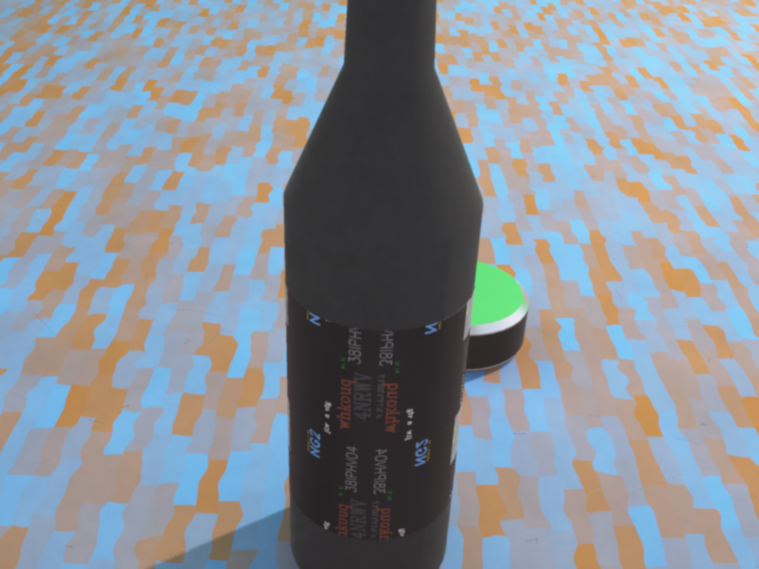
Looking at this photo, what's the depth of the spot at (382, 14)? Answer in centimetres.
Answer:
29.9 centimetres.
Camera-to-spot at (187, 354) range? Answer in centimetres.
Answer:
56.9 centimetres.
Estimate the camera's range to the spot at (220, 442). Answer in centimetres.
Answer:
50.3 centimetres.
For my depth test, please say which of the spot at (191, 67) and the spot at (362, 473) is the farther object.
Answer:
The spot at (191, 67).
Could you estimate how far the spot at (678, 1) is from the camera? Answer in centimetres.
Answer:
132.1 centimetres.
